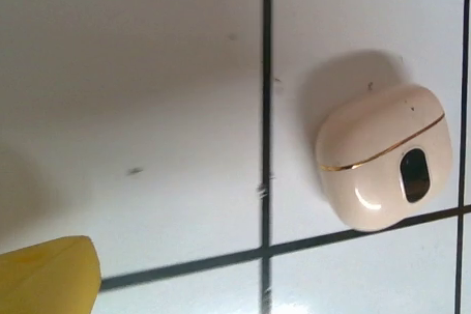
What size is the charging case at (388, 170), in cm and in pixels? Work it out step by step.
Physical size ≈ 4.5 cm
Edge pixels: (370, 92), (400, 220)
Size in pixels = √((400 - 370)² + (220 - 92)²) = 131 px
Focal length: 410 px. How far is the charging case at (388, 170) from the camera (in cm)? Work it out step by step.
Depth = focal length · physical size / size in pixels = 410 · 4.5 / 131 = 14.1 cm
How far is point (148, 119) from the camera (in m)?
0.12
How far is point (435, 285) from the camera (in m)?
0.18
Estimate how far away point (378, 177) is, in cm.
13.2
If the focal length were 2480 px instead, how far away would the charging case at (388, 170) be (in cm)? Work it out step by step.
Depth = focal length · physical size / size in pixels = 2480 · 4.5 / 131 = 85.2 cm
